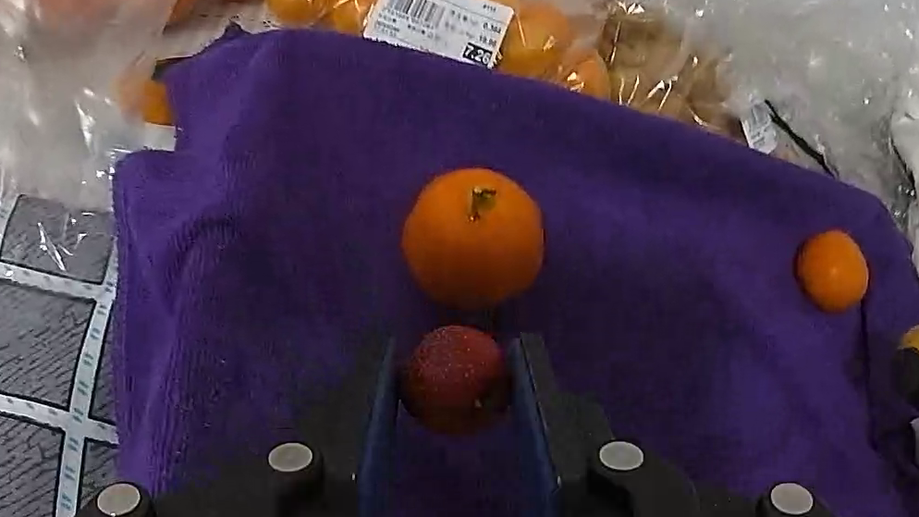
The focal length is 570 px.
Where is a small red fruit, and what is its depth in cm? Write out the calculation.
Position in the image: (453, 382)
Edge pixels: (427, 427), (489, 335)
Size in pixels = √((489 - 427)² + (427 - 335)²) = 111 px
Real size ≈ 2.4 cm
Distance from the camera = focal length · real size / size in pixels = 570 · 2.4 / 111 = 12.3 cm
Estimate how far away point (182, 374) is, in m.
0.107
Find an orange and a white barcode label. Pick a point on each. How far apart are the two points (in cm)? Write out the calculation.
Orange: at (473, 232), depth ≈ 15.5 cm
White barcode label: at (417, 11), depth ≈ 23.4 cm
Difference in the image plane ≈ 9.3 cm
Depth difference = 23.4 - 15.5 = 7.9 cm
Straight-line distance = √(difference in the image plane² + depth difference²) = √(9.3² + 7.9²) = 12.2 cm
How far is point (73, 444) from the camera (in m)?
0.112
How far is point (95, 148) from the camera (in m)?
0.152
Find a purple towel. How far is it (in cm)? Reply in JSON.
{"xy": [258, 240], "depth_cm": 13.5}
